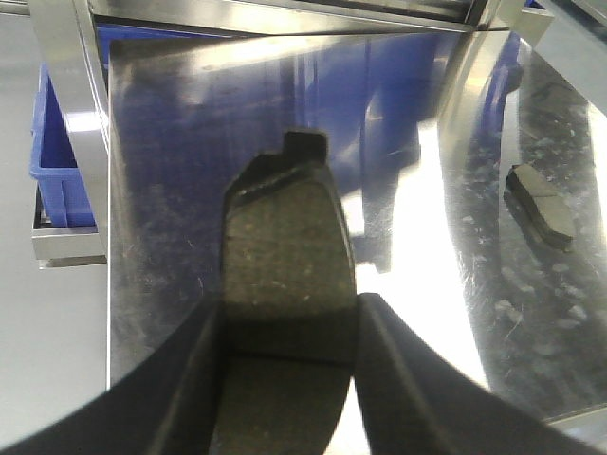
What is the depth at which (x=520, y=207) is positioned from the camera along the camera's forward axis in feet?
1.56

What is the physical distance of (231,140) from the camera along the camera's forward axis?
499 mm

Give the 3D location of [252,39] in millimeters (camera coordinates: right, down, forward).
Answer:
(-53, -227, 636)

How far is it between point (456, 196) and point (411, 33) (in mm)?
342

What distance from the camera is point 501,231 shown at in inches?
17.72

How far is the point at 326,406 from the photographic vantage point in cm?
11.7

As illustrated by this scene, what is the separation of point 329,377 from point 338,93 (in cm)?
50.0

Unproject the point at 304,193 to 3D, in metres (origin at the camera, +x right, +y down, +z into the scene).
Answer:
(0.003, -0.003, 0.108)

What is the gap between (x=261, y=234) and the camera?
0.11 m

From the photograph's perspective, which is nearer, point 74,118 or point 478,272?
point 478,272

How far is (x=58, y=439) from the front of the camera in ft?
0.20

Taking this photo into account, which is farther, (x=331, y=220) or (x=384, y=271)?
(x=384, y=271)

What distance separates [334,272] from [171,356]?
0.04m

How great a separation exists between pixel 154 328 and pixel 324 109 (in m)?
0.32

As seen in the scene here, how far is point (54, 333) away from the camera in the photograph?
1.15m

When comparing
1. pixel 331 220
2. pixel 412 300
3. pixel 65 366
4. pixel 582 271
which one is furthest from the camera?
pixel 65 366

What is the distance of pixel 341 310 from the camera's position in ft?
0.36

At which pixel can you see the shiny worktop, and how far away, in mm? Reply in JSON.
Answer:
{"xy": [191, 142], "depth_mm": 490}
